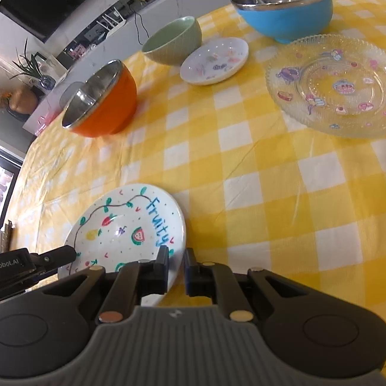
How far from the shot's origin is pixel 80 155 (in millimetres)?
358

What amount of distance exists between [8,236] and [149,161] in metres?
0.505

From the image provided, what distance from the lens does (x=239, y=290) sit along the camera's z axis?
0.236 feet

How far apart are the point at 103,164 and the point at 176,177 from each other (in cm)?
14.0

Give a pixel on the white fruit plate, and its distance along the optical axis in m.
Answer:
(133, 229), 0.191 m

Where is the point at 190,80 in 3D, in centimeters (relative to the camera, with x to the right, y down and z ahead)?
(-0.1, -14.0, 25.4)

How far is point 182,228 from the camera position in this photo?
168mm

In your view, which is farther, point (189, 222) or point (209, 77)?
point (209, 77)

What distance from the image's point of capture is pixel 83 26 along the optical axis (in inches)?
52.53

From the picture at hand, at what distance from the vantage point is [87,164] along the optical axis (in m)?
0.326

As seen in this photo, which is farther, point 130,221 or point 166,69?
point 166,69

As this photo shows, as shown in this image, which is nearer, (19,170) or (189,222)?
(189,222)

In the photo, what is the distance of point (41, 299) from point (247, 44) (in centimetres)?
30.0

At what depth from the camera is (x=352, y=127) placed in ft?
0.459

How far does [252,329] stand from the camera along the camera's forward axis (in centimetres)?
4.9

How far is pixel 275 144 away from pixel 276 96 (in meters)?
0.054

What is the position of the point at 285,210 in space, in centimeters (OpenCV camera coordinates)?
(6.6, 1.2, 14.9)

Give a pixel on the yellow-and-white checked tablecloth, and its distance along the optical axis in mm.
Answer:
[269, 184], 163 mm

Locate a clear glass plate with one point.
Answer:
(339, 86)

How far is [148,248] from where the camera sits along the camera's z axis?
17.4cm
